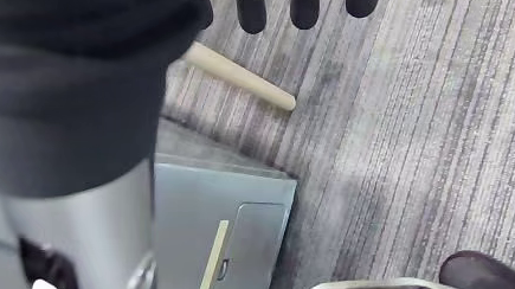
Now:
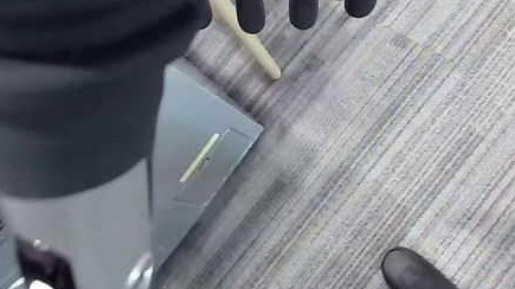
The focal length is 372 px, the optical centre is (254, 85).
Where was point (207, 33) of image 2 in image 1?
[198, 87]
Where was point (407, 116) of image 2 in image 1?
[495, 93]
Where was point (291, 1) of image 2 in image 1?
on the gripper
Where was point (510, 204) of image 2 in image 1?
out of view
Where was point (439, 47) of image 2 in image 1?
out of view
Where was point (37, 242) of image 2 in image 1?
on the gripper
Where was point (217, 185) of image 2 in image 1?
out of view
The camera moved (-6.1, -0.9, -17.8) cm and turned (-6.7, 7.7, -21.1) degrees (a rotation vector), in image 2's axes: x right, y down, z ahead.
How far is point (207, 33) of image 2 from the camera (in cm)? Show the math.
In image 1: (198, 87)
Lens distortion: small
Corrected for the turn = (198, 87) rotated by (6.7, -7.7, 21.1) degrees = (157, 13)
Shift in x = 157 - 207 = -50 px
Pixels from centre = 157 - 254 = -97 px
Depth = (focal length * move right - pixels from centre * move ahead) / shift = (372 * (-6.1) - (-97) * (-17.8)) / (-50) = (-2269.2 - 1726.6) / (-50) = -3995.8 / (-50) = 79.9 cm
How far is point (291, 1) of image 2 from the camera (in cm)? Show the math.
In image 1: it moves with the camera, so can't triangulate
Depth ≈ 17.7 cm
